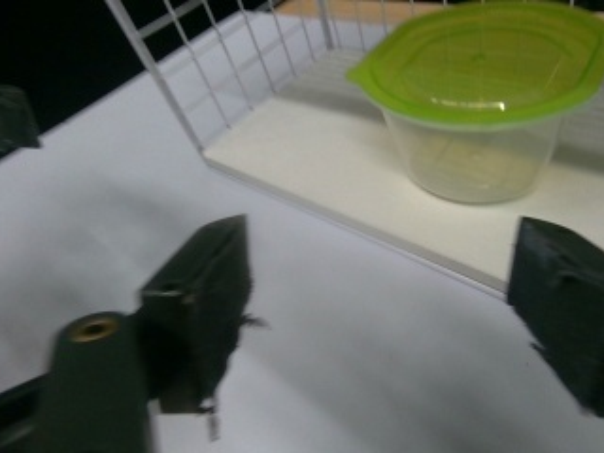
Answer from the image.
**depth of the point at column 591, row 140**
0.202 m

**Tell which is farther away: the point at column 67, row 233 or the point at column 359, row 267.**
The point at column 67, row 233

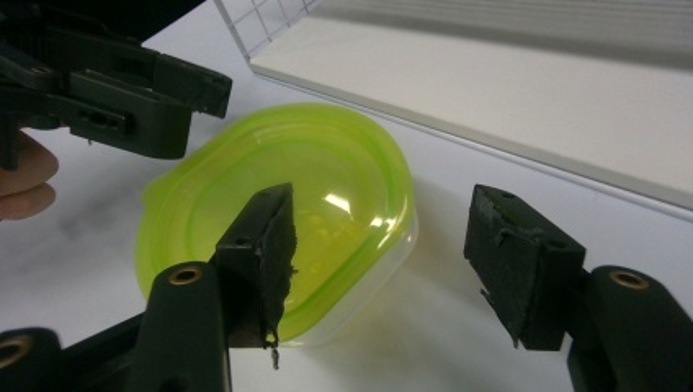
**depth of the point at column 49, row 40**
0.166 m

**Tell which is farther away: the point at column 111, row 304 or the point at column 49, row 356.**
The point at column 111, row 304

